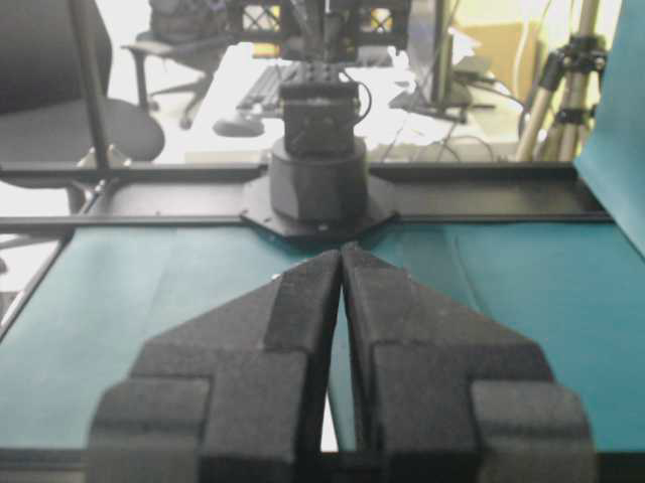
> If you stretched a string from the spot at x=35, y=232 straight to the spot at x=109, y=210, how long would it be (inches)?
4.0 inches
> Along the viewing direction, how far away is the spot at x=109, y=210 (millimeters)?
901 millimeters
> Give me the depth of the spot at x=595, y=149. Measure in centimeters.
97.1 centimeters
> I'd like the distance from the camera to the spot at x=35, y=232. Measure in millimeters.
843 millimeters
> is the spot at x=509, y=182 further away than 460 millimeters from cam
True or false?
true
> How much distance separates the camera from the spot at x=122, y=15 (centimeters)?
220.5 centimeters
